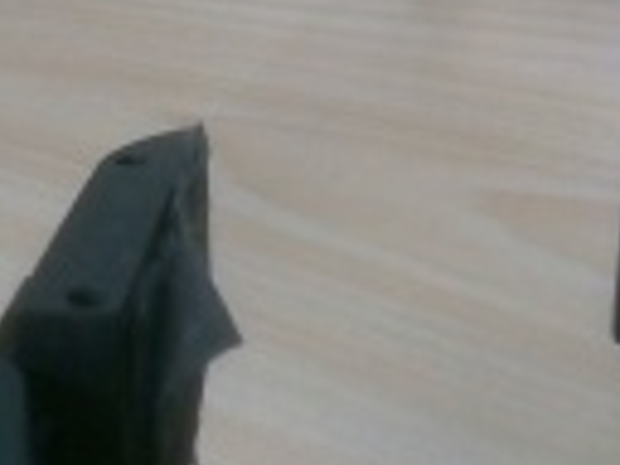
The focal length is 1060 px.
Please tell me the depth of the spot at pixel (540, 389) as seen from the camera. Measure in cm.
Around 18 cm
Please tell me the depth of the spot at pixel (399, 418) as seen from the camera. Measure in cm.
Around 18 cm
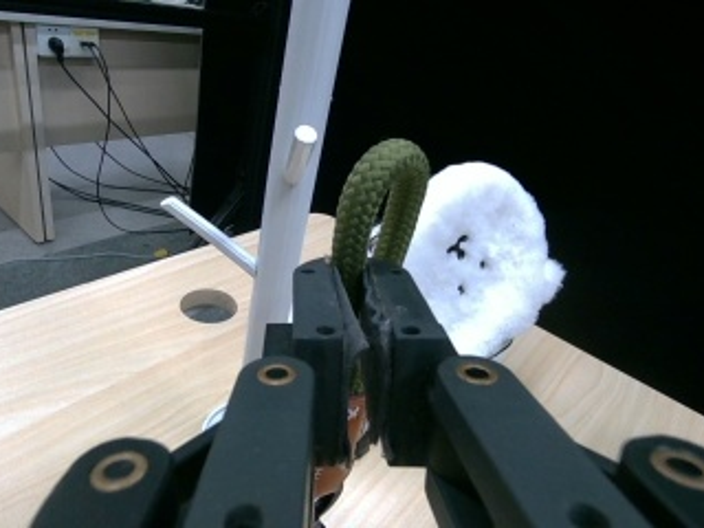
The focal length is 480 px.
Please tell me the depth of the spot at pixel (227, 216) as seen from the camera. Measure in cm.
Around 147 cm
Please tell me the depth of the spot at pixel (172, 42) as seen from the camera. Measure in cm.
Around 151 cm
